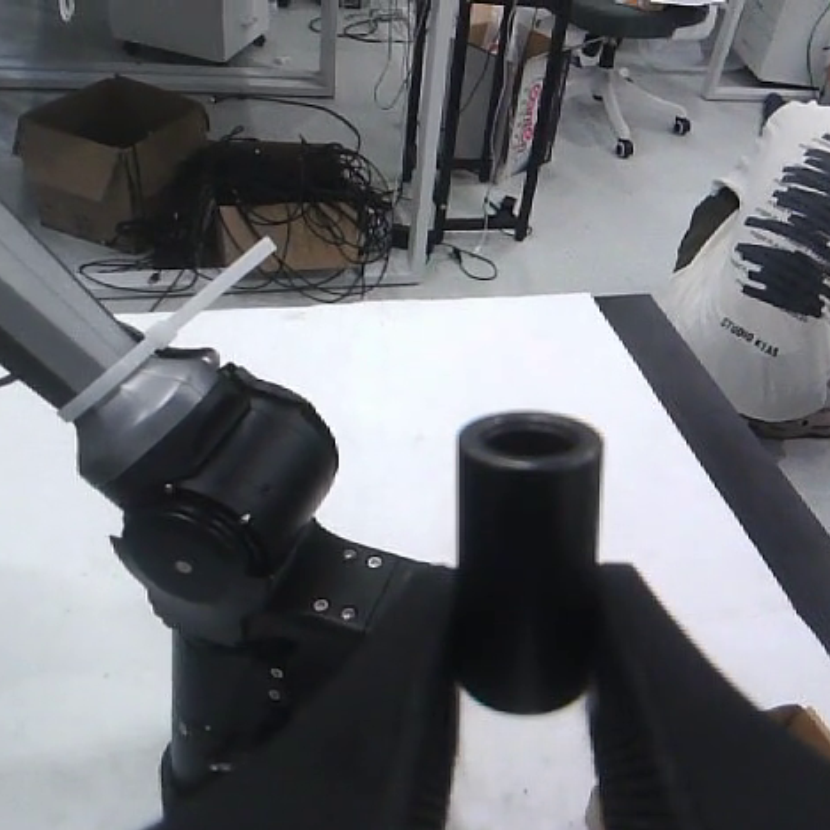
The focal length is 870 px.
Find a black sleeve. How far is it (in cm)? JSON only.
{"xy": [529, 532], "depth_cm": 10.1}
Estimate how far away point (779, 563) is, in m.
0.679
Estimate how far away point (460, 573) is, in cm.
10.8
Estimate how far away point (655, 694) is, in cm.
8.4
